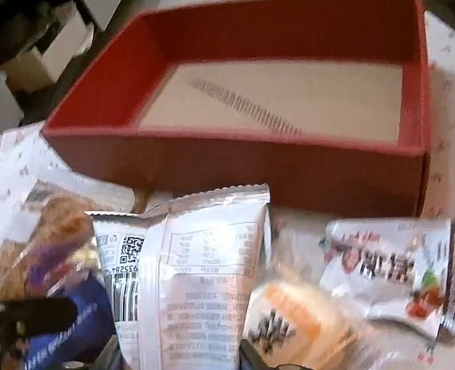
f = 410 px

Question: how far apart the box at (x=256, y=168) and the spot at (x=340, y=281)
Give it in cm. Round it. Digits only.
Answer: 8

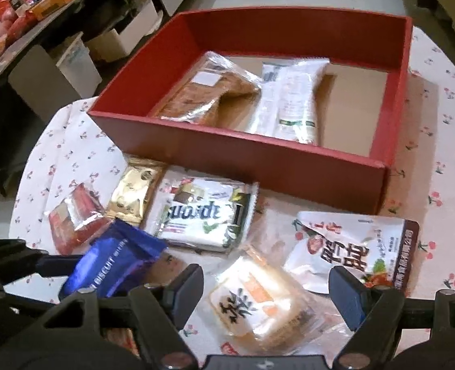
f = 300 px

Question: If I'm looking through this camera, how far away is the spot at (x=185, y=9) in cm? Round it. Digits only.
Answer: 123

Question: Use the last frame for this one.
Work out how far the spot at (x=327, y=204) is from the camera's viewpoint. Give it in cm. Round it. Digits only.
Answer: 22

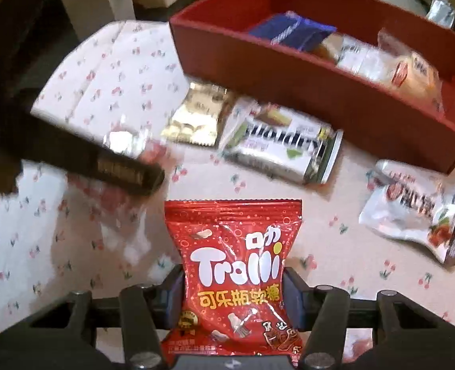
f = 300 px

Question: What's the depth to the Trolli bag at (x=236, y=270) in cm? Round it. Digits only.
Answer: 14

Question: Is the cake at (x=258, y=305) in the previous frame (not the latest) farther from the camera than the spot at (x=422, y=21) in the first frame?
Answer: No.

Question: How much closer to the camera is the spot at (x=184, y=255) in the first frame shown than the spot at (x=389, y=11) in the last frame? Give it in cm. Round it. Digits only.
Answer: 13

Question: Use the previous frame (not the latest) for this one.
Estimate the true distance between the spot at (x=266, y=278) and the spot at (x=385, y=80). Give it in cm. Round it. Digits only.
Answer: 23

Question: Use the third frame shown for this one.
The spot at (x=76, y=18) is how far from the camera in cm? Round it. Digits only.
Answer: 44

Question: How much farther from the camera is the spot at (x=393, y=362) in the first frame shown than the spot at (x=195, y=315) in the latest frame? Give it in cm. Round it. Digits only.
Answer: 7

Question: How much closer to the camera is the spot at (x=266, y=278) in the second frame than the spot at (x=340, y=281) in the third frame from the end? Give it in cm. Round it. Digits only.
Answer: 5

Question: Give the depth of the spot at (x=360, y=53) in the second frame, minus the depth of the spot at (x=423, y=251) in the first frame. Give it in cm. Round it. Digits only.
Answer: 7

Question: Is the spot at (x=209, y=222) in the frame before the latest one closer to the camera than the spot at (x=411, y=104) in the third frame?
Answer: No.

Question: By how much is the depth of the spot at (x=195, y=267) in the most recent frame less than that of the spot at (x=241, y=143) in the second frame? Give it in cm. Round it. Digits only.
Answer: 6

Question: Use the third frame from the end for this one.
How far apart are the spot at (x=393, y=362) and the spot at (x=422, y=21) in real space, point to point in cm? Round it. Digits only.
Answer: 23

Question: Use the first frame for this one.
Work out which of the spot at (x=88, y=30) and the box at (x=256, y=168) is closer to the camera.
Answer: box at (x=256, y=168)

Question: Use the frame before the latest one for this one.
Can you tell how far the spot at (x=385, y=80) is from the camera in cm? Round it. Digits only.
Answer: 26

